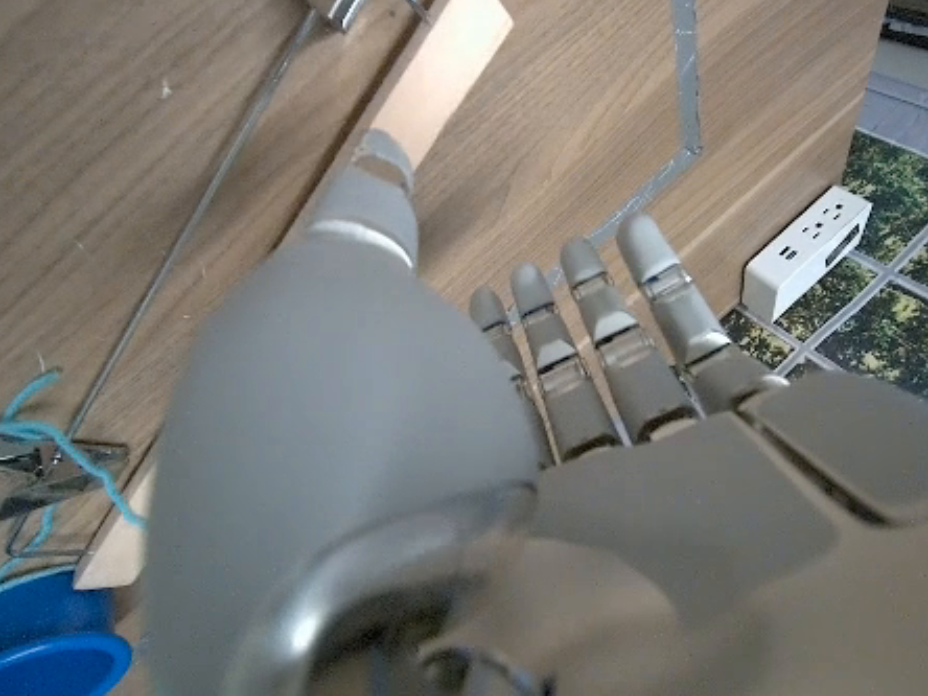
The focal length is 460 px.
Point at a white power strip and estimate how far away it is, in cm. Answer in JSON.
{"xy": [824, 233], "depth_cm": 50.6}
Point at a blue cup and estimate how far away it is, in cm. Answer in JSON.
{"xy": [34, 644], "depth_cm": 23.0}
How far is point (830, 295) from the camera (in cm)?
55.3
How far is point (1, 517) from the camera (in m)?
0.228
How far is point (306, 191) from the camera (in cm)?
21.9
